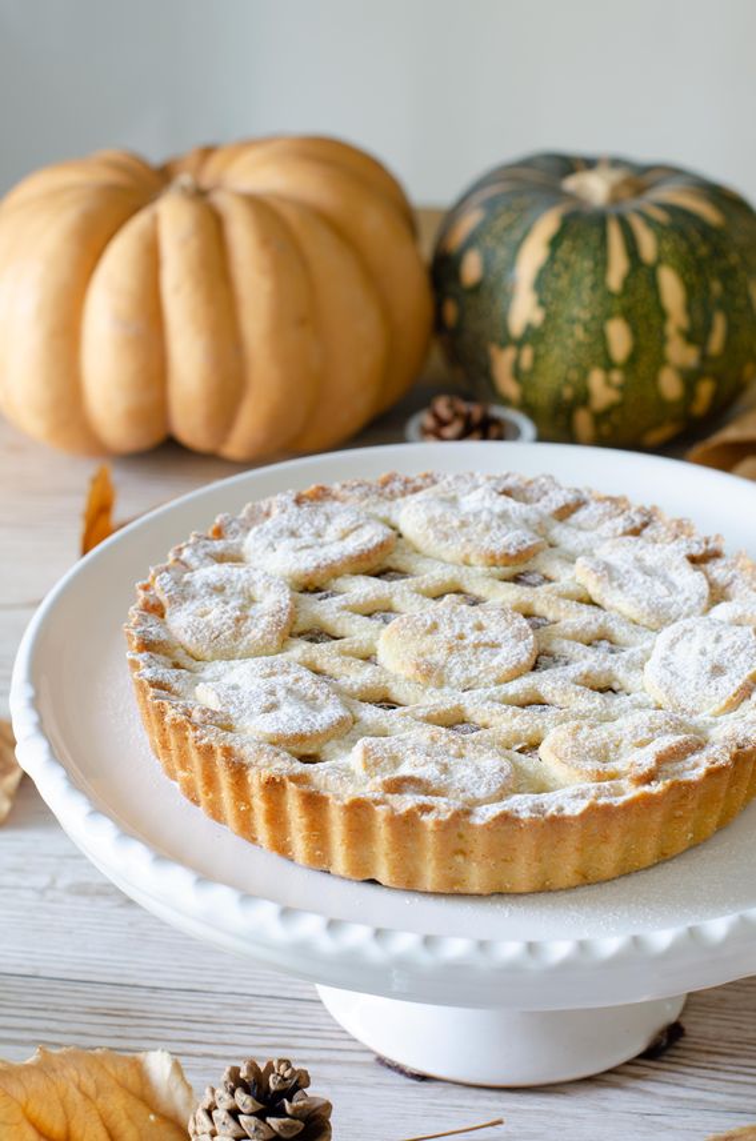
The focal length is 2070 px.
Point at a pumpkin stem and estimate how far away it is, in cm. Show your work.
Location: (603, 184)
Endpoints: (562, 184), (643, 183)
Apparent size = √((643 − 562)² + (184 − 183)²) = 81 px
True size ≈ 4.5 cm
Depth = focal length × true size ÷ apparent size = 2070 × 4.5 ÷ 81 = 115.0 cm
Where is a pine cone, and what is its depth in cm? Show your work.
Location: (460, 420)
Endpoints: (423, 416), (504, 425)
Apparent size = √((504 − 423)² + (425 − 416)²) = 81 px
True size ≈ 4.4 cm
Depth = focal length × true size ÷ apparent size = 2070 × 4.4 ÷ 81 = 112.4 cm
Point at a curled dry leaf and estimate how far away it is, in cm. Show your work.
Location: (99, 509)
Endpoints: (86, 553), (106, 464)
Apparent size = √((106 − 86)² + (553 − 464)²) = 91 px
True size ≈ 4.6 cm
Depth = focal length × true size ÷ apparent size = 2070 × 4.6 ÷ 91 = 104.6 cm
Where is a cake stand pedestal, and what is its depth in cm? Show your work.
Location: (499, 1037)
Endpoints: (339, 1024), (672, 1021)
Apparent size = √((672 − 339)² + (1024 − 1021)²) = 333 px
True size ≈ 12.5 cm
Depth = focal length × true size ÷ apparent size = 2070 × 12.5 ÷ 333 = 77.7 cm
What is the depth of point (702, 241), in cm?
110.4
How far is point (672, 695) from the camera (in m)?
0.772
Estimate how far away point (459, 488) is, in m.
0.896
